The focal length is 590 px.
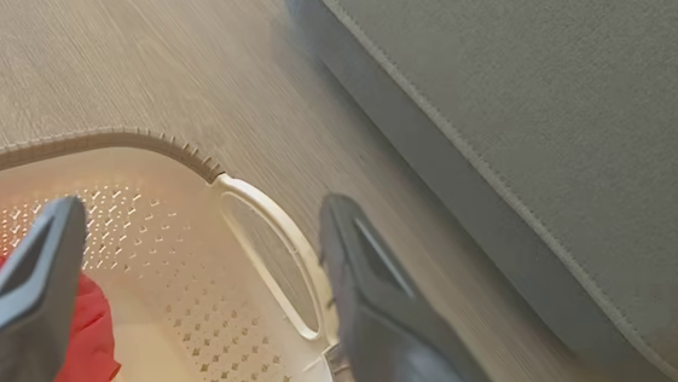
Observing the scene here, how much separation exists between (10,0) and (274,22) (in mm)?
296

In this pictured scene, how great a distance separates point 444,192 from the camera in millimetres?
575

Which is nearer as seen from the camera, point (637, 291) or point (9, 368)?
point (9, 368)

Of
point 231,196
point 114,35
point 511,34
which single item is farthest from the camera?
point 114,35

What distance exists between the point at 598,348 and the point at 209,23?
1.574 ft

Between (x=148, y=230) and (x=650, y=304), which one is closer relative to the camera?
(x=148, y=230)

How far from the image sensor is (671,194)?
0.432 m

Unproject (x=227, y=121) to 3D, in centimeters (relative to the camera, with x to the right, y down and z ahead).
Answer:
(-11.1, -6.9, 57.6)

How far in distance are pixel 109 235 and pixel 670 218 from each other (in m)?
0.376

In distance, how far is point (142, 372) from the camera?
0.402 meters

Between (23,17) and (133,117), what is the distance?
0.512 feet

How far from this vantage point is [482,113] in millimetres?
496

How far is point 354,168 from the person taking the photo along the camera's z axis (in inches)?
24.42

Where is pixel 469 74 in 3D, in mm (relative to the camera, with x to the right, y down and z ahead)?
(100, -93, 490)

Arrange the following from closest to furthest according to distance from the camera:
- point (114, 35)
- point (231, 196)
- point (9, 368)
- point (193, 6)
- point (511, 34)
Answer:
point (9, 368) < point (231, 196) < point (511, 34) < point (114, 35) < point (193, 6)

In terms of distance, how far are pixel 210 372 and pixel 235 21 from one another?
40.7cm

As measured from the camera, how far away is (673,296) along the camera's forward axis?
45.8cm

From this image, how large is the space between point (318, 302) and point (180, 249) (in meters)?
0.115

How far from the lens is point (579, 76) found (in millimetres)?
440

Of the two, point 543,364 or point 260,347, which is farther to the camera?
point 543,364

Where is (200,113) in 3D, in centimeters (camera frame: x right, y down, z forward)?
(-13.7, -7.6, 56.5)

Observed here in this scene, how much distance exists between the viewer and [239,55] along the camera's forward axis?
2.071ft

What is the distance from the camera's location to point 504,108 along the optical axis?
1.584 feet
